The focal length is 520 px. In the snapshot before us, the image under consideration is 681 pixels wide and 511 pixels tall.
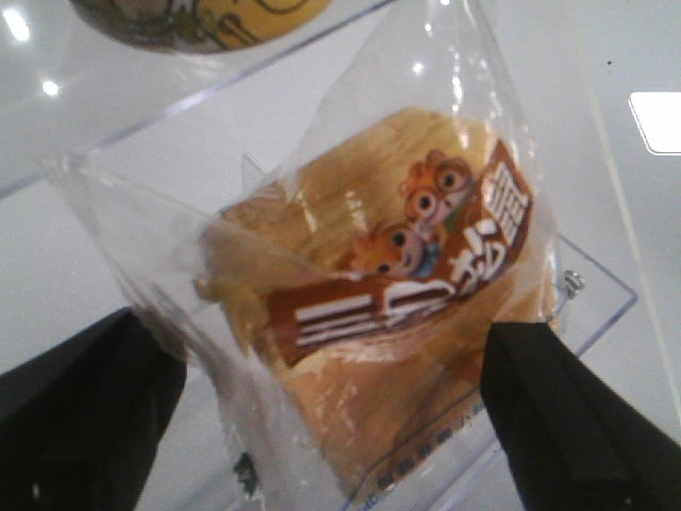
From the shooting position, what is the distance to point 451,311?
4.52 inches

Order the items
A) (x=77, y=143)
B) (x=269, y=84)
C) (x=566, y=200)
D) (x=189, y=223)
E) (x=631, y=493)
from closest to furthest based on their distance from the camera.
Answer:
(x=631, y=493) < (x=189, y=223) < (x=566, y=200) < (x=77, y=143) < (x=269, y=84)

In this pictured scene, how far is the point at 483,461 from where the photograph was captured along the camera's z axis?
9.60 inches

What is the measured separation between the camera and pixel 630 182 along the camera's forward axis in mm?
341

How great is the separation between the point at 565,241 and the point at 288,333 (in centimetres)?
25.5

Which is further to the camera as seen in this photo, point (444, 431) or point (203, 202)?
point (203, 202)

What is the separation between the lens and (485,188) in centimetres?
12.7

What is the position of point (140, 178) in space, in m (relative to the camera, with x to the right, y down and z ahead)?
(-0.133, -0.036, 0.349)

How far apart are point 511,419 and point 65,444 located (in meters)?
0.070

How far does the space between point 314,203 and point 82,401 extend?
0.068 metres

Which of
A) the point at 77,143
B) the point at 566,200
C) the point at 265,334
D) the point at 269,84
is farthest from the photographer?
the point at 269,84

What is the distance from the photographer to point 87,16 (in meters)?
0.089

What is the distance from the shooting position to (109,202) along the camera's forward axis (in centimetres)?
32.8

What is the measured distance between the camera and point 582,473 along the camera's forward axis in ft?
0.224

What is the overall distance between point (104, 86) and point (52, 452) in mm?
389

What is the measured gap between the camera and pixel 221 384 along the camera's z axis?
0.115 m

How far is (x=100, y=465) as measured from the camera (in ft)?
0.222

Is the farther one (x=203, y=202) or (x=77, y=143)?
(x=77, y=143)

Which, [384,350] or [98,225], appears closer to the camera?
[384,350]

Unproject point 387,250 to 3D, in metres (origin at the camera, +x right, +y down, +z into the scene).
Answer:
(0.010, 0.004, 0.118)

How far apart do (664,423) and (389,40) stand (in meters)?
0.324

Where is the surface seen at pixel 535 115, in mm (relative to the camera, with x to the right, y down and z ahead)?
(140, -84, 377)

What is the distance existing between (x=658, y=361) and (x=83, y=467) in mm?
286
